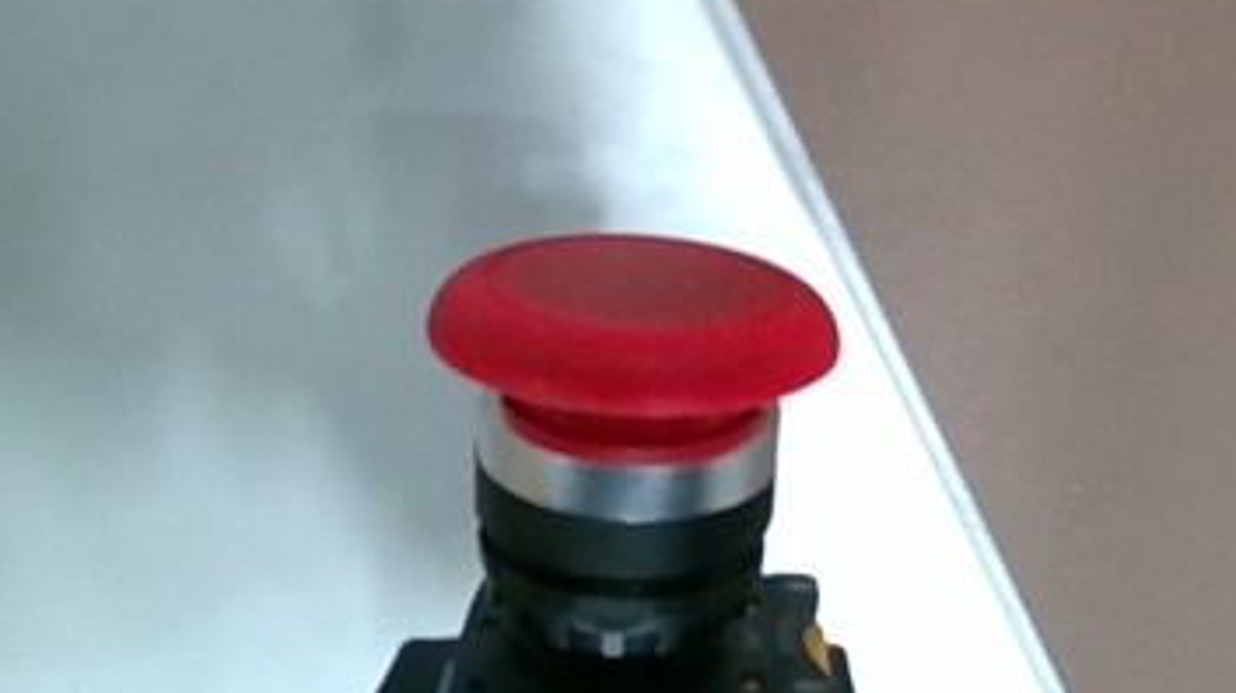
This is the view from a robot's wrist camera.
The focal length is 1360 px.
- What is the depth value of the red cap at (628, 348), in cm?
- 12.4 cm.
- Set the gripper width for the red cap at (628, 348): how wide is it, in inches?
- 1.5 in.
